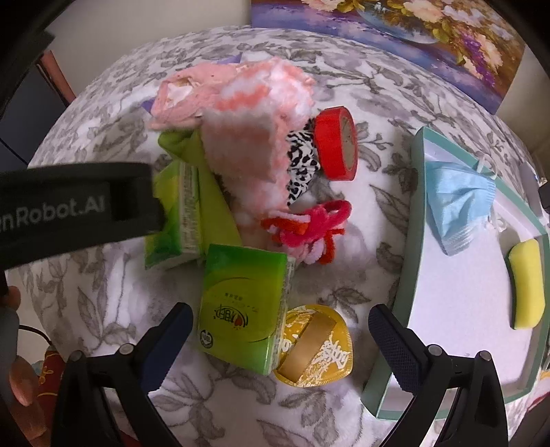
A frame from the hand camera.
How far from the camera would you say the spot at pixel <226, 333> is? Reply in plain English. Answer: It's roughly 3.9 in from the lens.
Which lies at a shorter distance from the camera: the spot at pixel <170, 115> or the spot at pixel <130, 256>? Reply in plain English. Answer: The closer one is the spot at pixel <170, 115>.
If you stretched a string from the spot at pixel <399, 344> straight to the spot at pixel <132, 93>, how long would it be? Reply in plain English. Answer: 17.0 in
